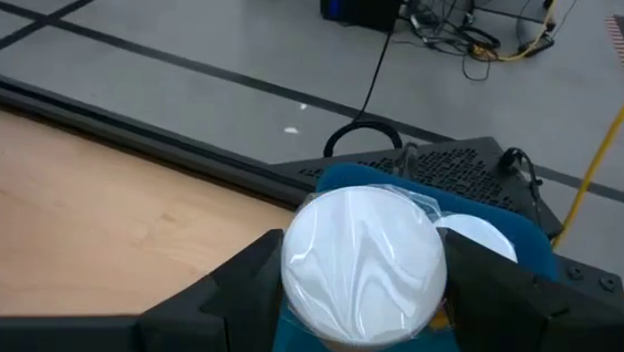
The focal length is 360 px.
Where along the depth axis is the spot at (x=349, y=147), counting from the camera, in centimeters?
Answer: 143.4 centimeters.
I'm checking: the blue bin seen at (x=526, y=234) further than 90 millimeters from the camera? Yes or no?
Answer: Yes.
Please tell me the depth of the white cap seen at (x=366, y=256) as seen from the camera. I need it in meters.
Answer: 0.093 meters.
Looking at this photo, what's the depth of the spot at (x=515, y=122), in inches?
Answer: 68.1 inches.
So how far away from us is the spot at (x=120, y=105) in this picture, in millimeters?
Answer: 1561 millimeters.
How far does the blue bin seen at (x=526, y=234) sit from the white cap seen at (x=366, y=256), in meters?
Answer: 0.137 meters.
